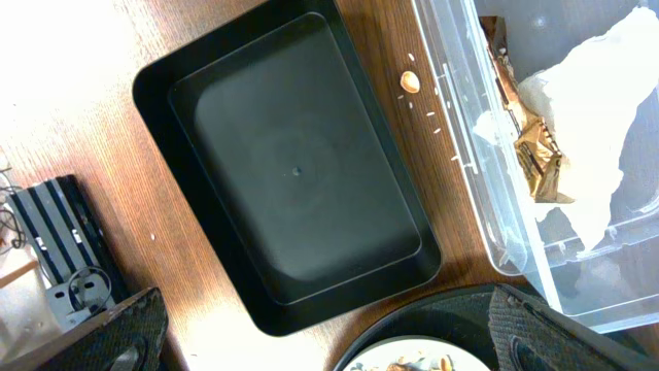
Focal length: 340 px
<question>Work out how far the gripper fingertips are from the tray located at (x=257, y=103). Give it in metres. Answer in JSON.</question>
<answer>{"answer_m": 0.255}</answer>
